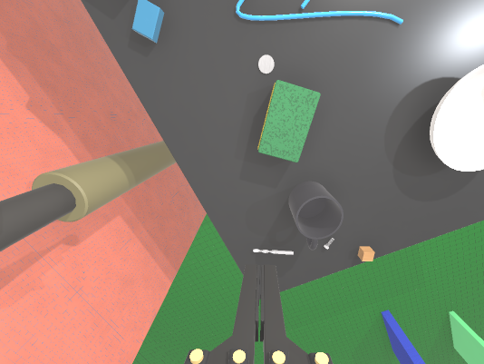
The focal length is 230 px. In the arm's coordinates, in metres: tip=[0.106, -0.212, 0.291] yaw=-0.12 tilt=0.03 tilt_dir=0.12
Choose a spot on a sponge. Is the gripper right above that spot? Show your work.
Sponge: pixel (287, 121)
Spot straight below the gripper: (256, 171)
Error right in the image ≈ 0.043 m
Error up in the image ≈ 0.081 m
Image right, in the arm's axes = (cos(yaw), sin(yaw)) = (cos(-0.12), sin(-0.12)) = (0.993, -0.120)
Image up, in the arm's axes = (-sin(yaw), cos(yaw)) = (0.120, 0.993)
Move = error right × image right + error up × image up = 0.043 × (0.993, -0.120) + 0.081 × (0.120, 0.993) = (0.052, 0.075) m
Target = tip + move = (0.106, -0.212) + (0.052, 0.075) = (0.158, -0.137) m
Distance to move = √(0.052² + 0.075²) = 0.091 m
Lined up (within 0.02 m)? 0.091 ≥ 0.02, so no
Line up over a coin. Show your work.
Coin: pixel (266, 63)
Spot straight below the gripper: (256, 171)
Error right in the image ≈ 0.011 m
Error up in the image ≈ 0.155 m
Image right, in the arm's axes = (cos(yaw), sin(yaw)) = (cos(-0.12), sin(-0.12)) = (0.993, -0.120)
Image up, in the arm's axes = (-sin(yaw), cos(yaw)) = (0.120, 0.993)
Move = error right × image right + error up × image up = 0.011 × (0.993, -0.120) + 0.155 × (0.120, 0.993) = (0.030, 0.153) m
Target = tip + move = (0.106, -0.212) + (0.030, 0.153) = (0.136, -0.059) m
Distance to move = √(0.030² + 0.153²) = 0.156 m
Lined up to begin with (within 0.02 m)? 0.156 ≥ 0.02, so no
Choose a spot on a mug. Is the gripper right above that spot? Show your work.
Mug: pixel (314, 212)
Spot straight below the gripper: (256, 171)
Error right in the image ≈ 0.108 m
Error up in the image ≈ -0.076 m
Image right, in the arm's axes = (cos(yaw), sin(yaw)) = (cos(-0.12), sin(-0.12)) = (0.993, -0.120)
Image up, in the arm's axes = (-sin(yaw), cos(yaw)) = (0.120, 0.993)
Move = error right × image right + error up × image up = 0.108 × (0.993, -0.120) + (-0.076) × (0.120, 0.993) = (0.098, -0.088) m
Target = tip + move = (0.106, -0.212) + (0.098, -0.088) = (0.204, -0.300) m
Distance to move = √(0.098² + (-0.088)²) = 0.132 m
Lined up (within 0.02 m)? 0.132 ≥ 0.02, so no
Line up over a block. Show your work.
Block: pixel (148, 19)
Spot straight below the gripper: (256, 171)
Error right in the image ≈ -0.142 m
Error up in the image ≈ 0.198 m
Image right, in the arm's axes = (cos(yaw), sin(yaw)) = (cos(-0.12), sin(-0.12)) = (0.993, -0.120)
Image up, in the arm's axes = (-sin(yaw), cos(yaw)) = (0.120, 0.993)
Move = error right × image right + error up × image up = -0.142 × (0.993, -0.120) + 0.198 × (0.120, 0.993) = (-0.117, 0.214) m
Target = tip + move = (0.106, -0.212) + (-0.117, 0.214) = (-0.011, 0.002) m
Distance to move = √((-0.117)² + 0.214²) = 0.244 m
Lined up to begin with (within 0.02 m)? 0.244 ≥ 0.02, so no
